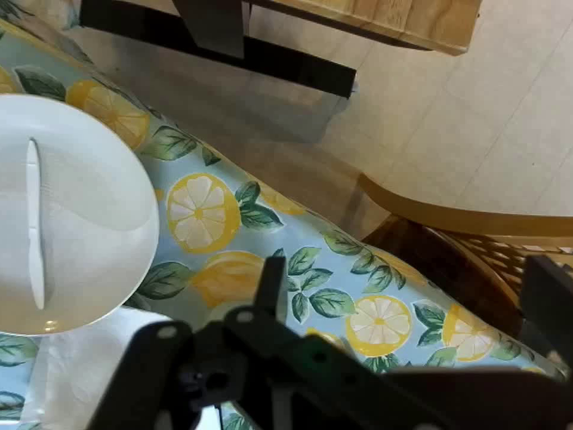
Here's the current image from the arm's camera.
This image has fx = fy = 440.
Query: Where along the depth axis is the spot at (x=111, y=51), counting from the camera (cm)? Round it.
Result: 111 cm.
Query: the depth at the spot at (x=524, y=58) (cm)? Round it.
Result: 119 cm.
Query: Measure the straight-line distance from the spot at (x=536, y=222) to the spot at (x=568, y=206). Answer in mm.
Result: 983 mm.
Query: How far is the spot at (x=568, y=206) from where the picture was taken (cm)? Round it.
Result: 127 cm.
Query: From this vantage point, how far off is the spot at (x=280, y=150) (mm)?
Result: 1182 mm.
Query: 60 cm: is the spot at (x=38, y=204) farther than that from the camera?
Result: No.
